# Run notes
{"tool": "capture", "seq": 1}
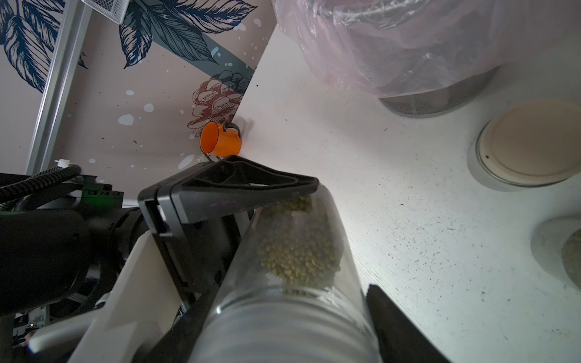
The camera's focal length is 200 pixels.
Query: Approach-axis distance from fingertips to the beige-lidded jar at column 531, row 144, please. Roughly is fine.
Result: 13 centimeters
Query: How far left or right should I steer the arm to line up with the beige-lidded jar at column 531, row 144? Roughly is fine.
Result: Right by 24 centimeters
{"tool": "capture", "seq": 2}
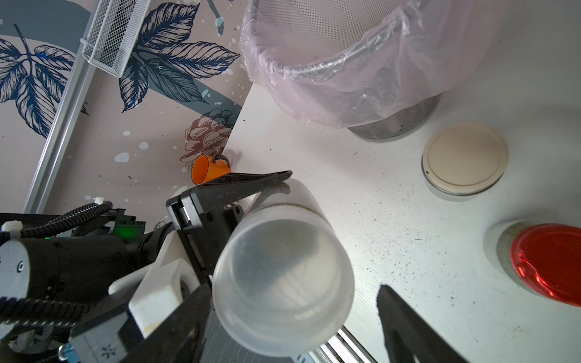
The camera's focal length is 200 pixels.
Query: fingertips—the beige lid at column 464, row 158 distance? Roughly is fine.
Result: 26 centimeters
